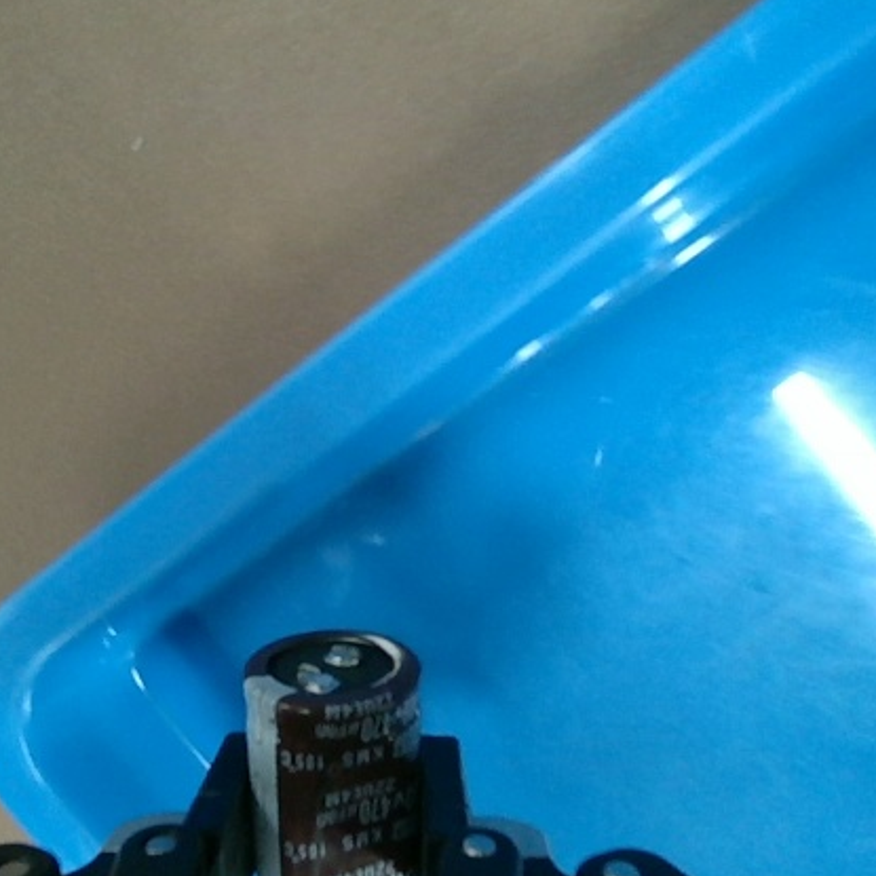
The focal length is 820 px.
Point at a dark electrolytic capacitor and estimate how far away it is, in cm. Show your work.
Location: (332, 796)
Opposite edges: (252, 818), (423, 812)
Apparent span = √((423 − 252)² + (818 − 812)²) = 171 px
Actual span ≈ 2.8 cm
Depth = focal length × actual span ÷ apparent span = 820 × 2.8 ÷ 171 = 13.4 cm
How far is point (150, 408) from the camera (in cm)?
17.0
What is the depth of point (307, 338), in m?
0.160
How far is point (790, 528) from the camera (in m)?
0.152
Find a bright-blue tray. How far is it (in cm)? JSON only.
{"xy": [406, 334], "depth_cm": 12.4}
